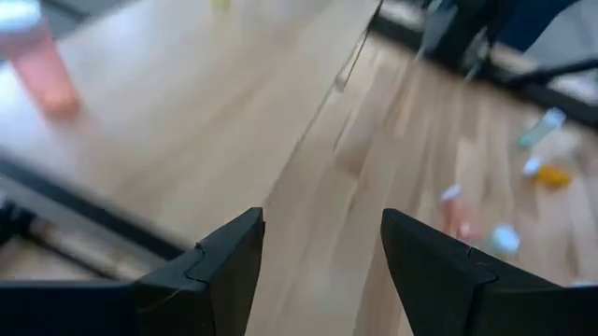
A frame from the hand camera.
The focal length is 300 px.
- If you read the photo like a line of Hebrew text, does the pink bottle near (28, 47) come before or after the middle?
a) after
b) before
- a) after
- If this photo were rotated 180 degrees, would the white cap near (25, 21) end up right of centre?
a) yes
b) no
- a) yes
